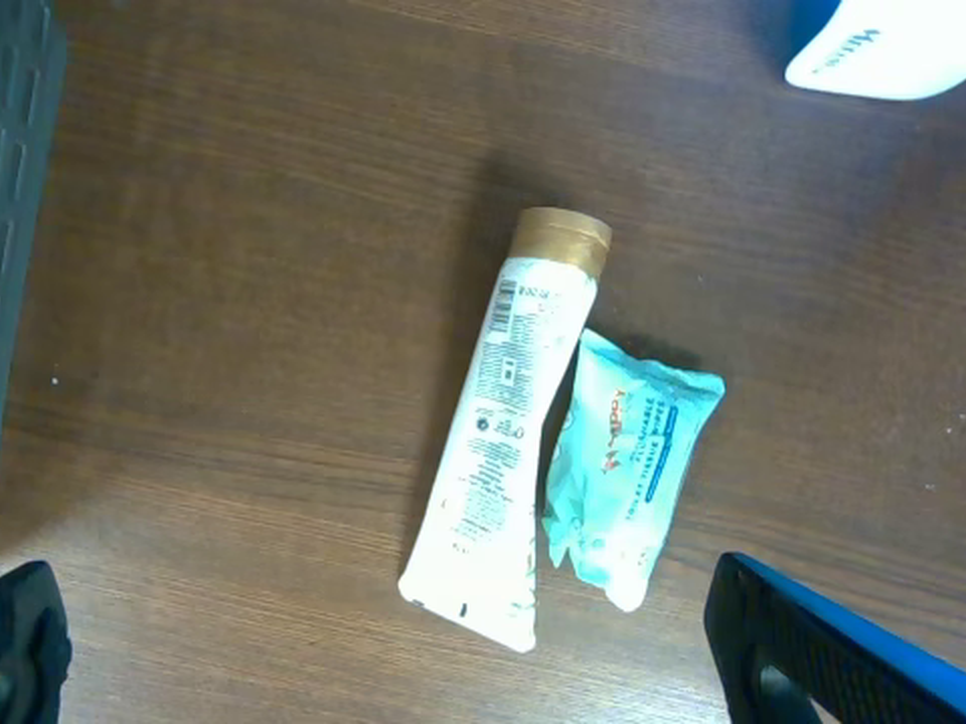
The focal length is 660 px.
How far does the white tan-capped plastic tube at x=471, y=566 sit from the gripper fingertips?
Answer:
About 9.5 in straight-line.
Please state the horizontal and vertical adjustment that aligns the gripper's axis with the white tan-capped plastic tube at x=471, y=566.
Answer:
Move 1.6 in to the right and 6.3 in down.
